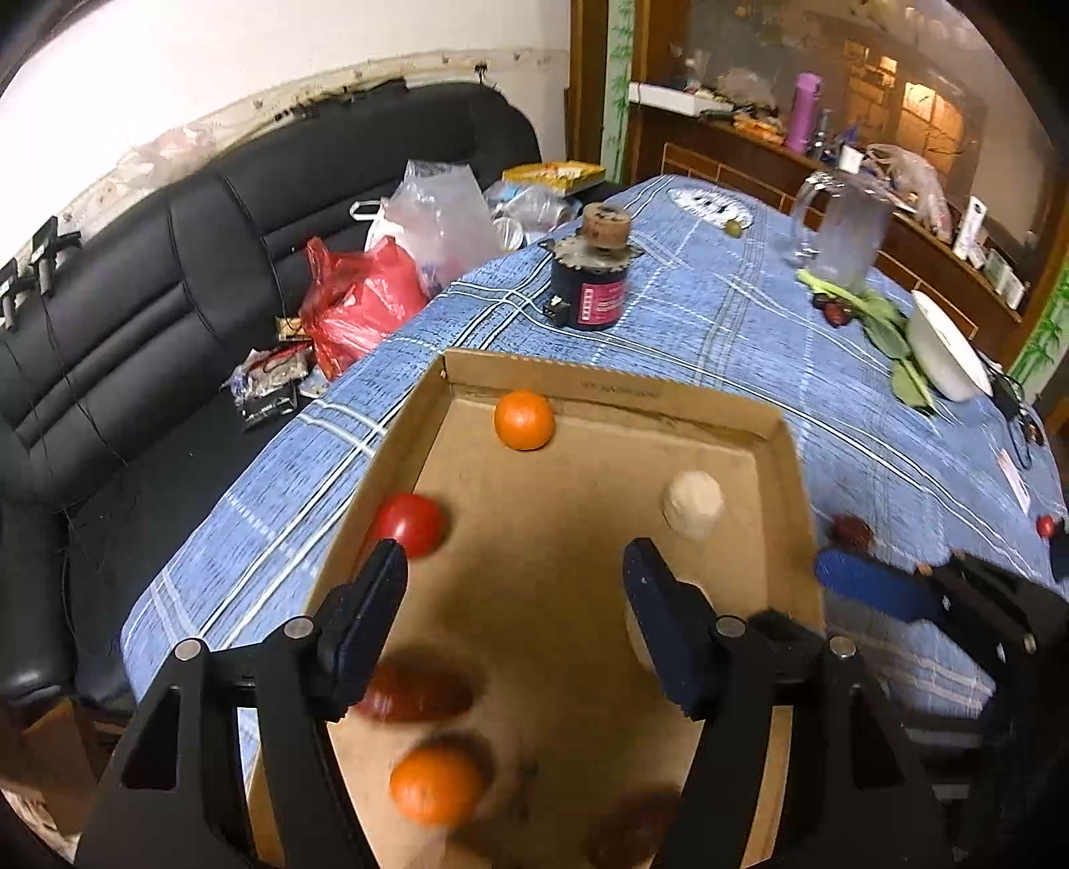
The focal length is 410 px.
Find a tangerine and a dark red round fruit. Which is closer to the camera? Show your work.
Tangerine: at (525, 424), depth ≈ 21.1 cm
Dark red round fruit: at (409, 520), depth ≈ 17.0 cm
Compare the depths: 17.0 < 21.1
Closer: dark red round fruit
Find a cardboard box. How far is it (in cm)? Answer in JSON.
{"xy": [521, 592], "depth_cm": 17.6}
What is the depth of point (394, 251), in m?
0.63
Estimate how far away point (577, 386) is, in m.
0.22
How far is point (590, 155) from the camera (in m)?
1.21
